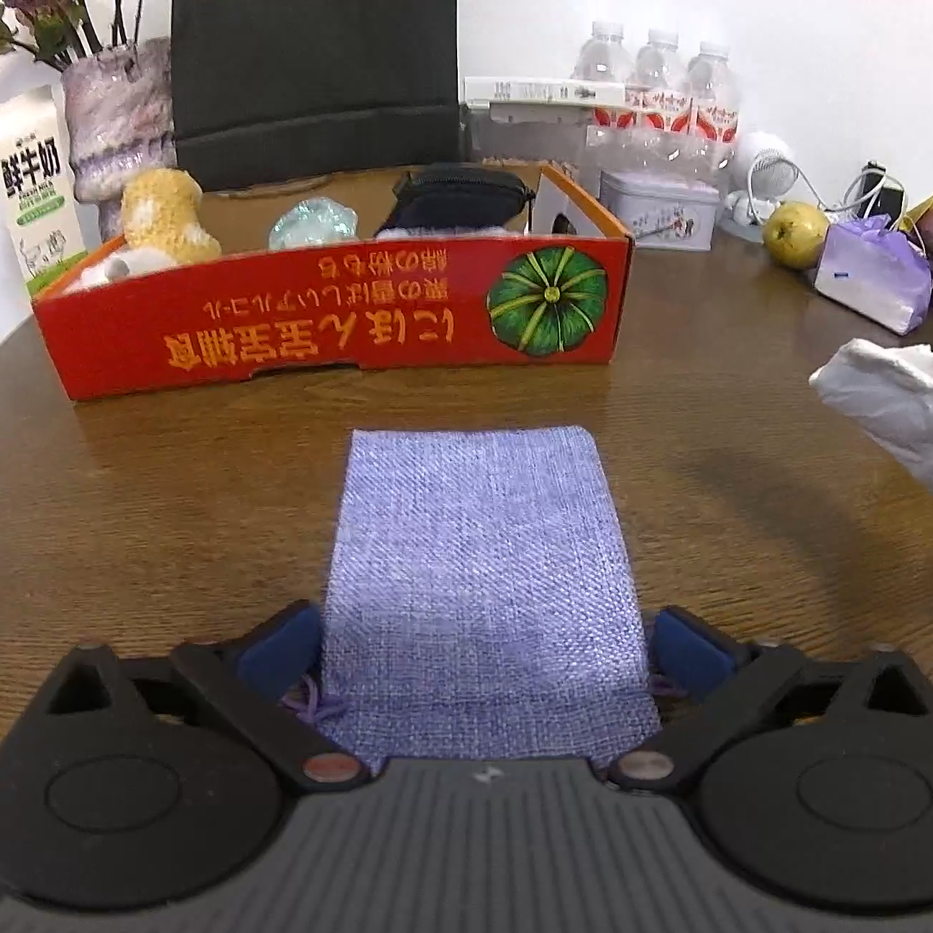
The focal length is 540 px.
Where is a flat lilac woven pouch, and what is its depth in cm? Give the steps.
Position in the image: (479, 547)
Endpoints: (325, 599), (636, 595)
Apparent size = sqrt((636 - 325)**2 + (599 - 595)**2) = 311 px
Actual size ~ 9.6 cm
Depth = focal length * actual size / apparent size = 540 * 9.6 / 311 = 16.7 cm
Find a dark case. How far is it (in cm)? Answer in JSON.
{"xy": [458, 198], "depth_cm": 27.3}
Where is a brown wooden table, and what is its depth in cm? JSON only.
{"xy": [134, 518], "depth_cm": 18.8}
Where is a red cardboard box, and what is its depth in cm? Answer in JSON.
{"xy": [350, 338], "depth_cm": 25.1}
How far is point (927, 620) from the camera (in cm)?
15.3
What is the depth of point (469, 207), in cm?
27.8
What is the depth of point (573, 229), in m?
0.32
